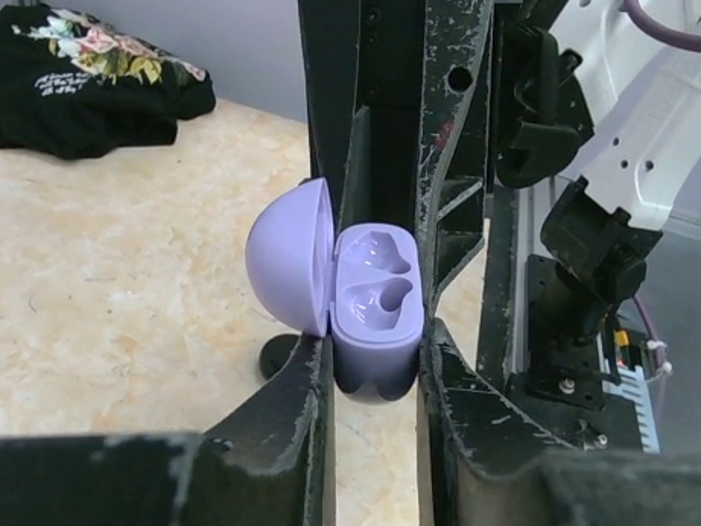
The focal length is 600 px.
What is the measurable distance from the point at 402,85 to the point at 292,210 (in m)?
0.097

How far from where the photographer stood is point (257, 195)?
2.141 ft

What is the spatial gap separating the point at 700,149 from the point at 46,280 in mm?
527

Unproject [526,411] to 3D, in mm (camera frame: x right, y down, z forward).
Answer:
(147, 123, 489)

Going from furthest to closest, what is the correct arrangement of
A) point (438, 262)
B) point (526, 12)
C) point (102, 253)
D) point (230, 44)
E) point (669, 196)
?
point (230, 44) → point (102, 253) → point (669, 196) → point (526, 12) → point (438, 262)

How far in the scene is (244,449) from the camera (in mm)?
73

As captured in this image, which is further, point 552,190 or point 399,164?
point 552,190

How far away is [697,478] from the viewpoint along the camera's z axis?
0.103ft

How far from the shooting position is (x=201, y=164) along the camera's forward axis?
0.676 meters

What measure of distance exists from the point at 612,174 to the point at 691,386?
0.240m

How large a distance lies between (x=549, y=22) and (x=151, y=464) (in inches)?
12.40

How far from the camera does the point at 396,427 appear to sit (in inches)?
17.92

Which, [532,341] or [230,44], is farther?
[230,44]

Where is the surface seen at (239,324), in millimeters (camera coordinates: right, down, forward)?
(-93, 52, 506)

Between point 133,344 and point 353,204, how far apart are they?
33.9 centimetres

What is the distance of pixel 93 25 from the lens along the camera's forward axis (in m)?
0.748

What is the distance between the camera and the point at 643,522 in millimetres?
30

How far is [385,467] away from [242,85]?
0.600 meters

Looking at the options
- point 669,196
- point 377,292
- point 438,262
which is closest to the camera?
point 377,292

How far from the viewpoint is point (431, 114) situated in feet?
0.586

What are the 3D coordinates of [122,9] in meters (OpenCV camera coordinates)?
(-0.314, -0.349, 0.824)

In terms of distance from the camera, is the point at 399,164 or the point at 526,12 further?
the point at 526,12

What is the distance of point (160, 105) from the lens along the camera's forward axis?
2.218 ft
